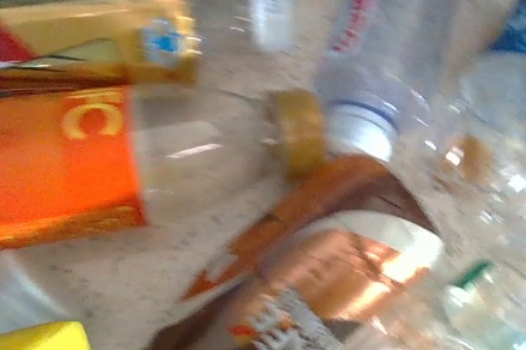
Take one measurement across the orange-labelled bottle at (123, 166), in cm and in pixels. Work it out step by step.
True size ≈ 5.2 cm
Endpoints: (114, 87), (130, 225)
Size in pixels = √((130 - 114)² + (225 - 87)²) = 139 px
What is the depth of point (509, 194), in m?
0.240
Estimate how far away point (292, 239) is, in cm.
16.4
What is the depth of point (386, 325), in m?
0.172
